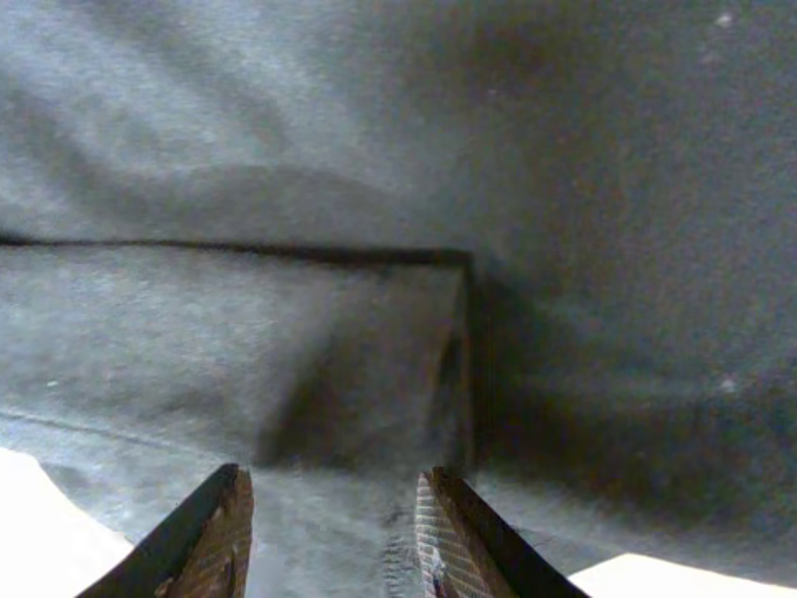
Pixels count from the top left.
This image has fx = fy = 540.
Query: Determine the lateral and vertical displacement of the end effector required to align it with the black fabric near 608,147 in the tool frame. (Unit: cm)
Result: Right: 5.2 centimetres, then up: 5.5 centimetres.
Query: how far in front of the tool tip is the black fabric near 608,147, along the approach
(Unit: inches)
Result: 1.3 inches.
